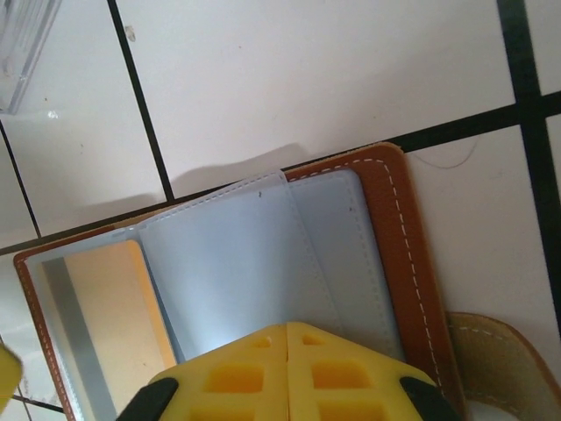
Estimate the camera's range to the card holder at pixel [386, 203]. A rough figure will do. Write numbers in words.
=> Three inches
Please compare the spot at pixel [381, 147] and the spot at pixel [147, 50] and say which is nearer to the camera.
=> The spot at pixel [381, 147]
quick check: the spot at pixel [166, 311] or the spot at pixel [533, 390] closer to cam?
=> The spot at pixel [533, 390]
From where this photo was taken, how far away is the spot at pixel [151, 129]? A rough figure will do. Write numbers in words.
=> Four inches
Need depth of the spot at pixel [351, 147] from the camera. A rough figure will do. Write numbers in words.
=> Three inches
